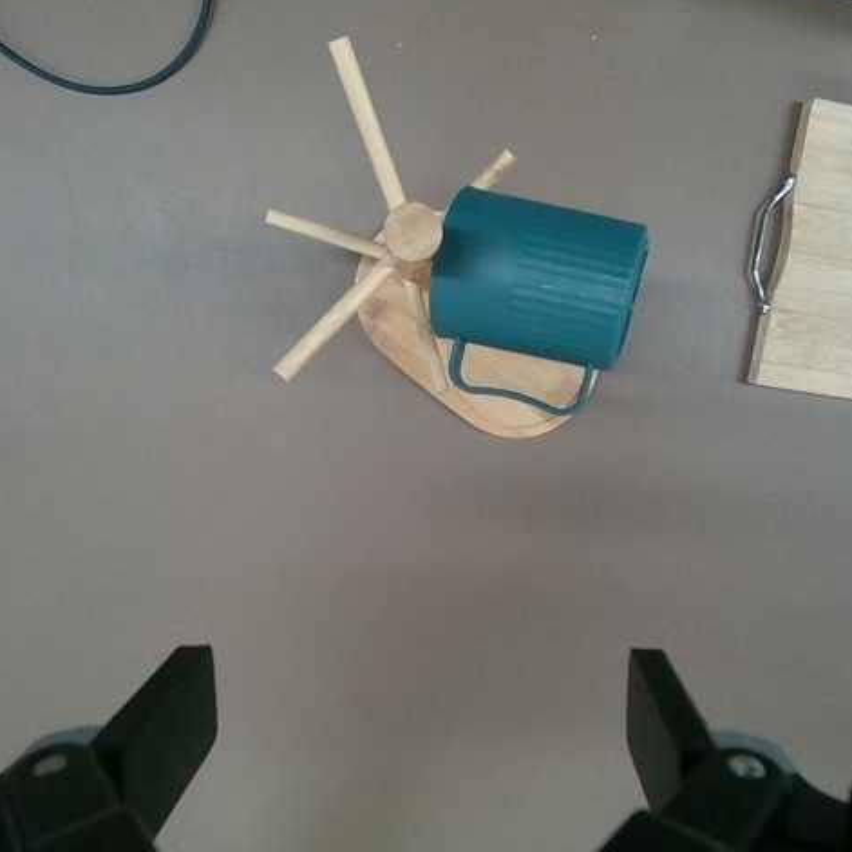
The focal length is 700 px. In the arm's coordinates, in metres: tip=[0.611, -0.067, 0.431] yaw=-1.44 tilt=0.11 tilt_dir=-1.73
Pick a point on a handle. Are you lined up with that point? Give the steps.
Handle: at (565, 409)
Spot straight below the gripper: (400, 439)
Offset right in the picture ≈ 0.139 m
Offset up in the picture ≈ 0.023 m
Picture right, in the arm's axes = (cos(yaw), sin(yaw)) = (cos(-1.44), sin(-1.44)) = (0.130, -0.991)
Picture up, in the arm's axes = (-sin(yaw), cos(yaw)) = (0.991, 0.130)
Move = offset right × picture right + offset up × picture up = 0.139 × (0.130, -0.991) + 0.023 × (0.991, 0.130) = (0.041, -0.135) m
New position = tip + move = (0.611, -0.067) + (0.041, -0.135) = (0.652, -0.202) m
Length of the move = √(0.041² + (-0.135)²) = 0.141 m
Lined up (within 0.02 m)? 0.141 ≥ 0.02, so no
